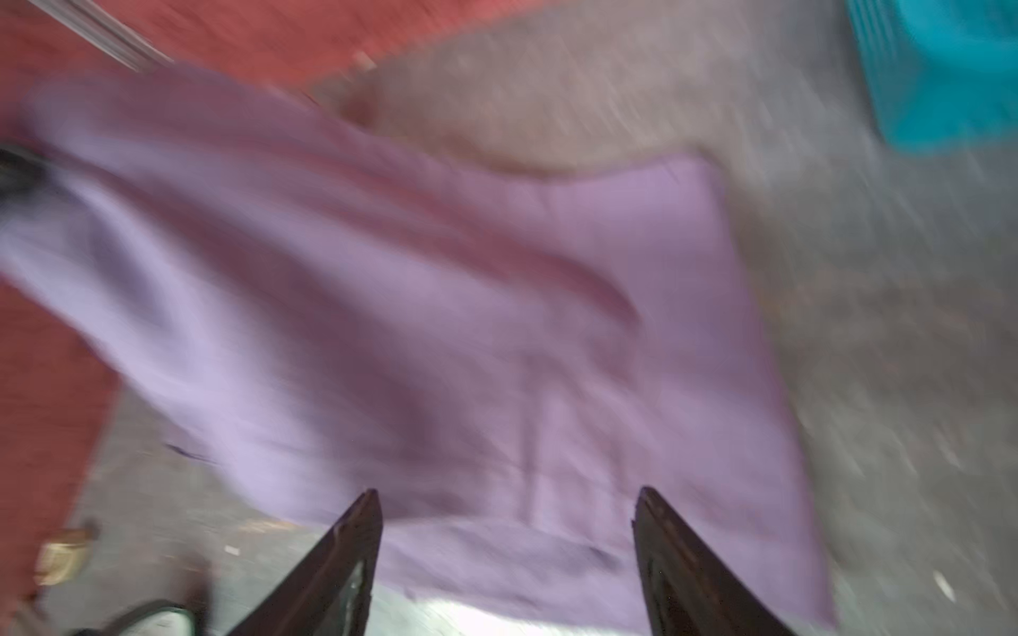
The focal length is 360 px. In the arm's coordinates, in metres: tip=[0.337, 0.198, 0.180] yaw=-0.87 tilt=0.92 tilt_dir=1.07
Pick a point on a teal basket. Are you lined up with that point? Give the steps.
Teal basket: pixel (920, 36)
Going straight down, the gripper lands at: (608, 477)
Gap right in the image ≈ 0.162 m
Gap up in the image ≈ 0.164 m
Image right, in the arm's axes = (cos(yaw), sin(yaw)) = (cos(-0.87), sin(-0.87)) = (0.645, -0.764)
Image up, in the arm's axes = (-sin(yaw), cos(yaw)) = (0.764, 0.645)
Move = gap right × image right + gap up × image up = 0.162 × (0.645, -0.764) + 0.164 × (0.764, 0.645) = (0.230, -0.018) m
Goal = tip + move = (0.337, 0.198) + (0.230, -0.018) = (0.567, 0.180) m
Distance to move = √(0.230² + (-0.018)²) = 0.231 m
Lined up (within 0.02 m)? 0.231 ≥ 0.02, so no
